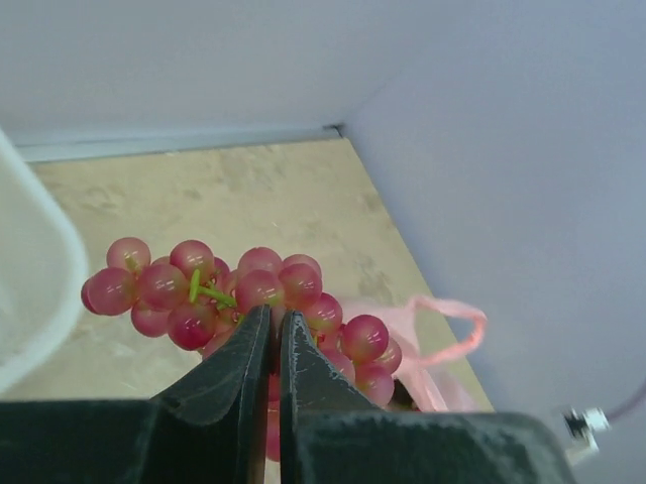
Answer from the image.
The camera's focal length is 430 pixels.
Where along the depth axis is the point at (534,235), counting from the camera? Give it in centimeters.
Approximately 72.2 centimeters
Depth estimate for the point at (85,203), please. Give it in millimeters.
Approximately 504 millimeters
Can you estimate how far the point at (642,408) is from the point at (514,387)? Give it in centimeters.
Approximately 18.6 centimeters
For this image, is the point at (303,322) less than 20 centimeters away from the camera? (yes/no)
Yes
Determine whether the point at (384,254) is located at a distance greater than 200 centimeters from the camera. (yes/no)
No
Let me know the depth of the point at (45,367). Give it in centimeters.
Approximately 40.8 centimeters
